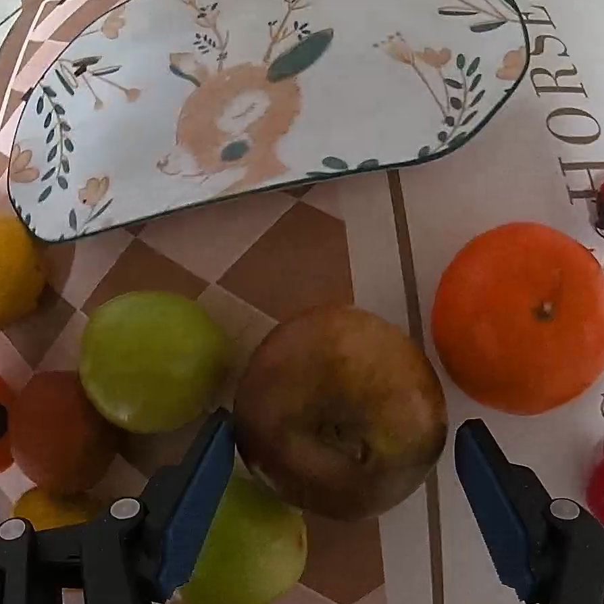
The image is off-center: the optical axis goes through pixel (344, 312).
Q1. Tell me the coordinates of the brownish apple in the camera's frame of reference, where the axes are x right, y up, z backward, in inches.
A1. (0.0, -0.9, -3.8)

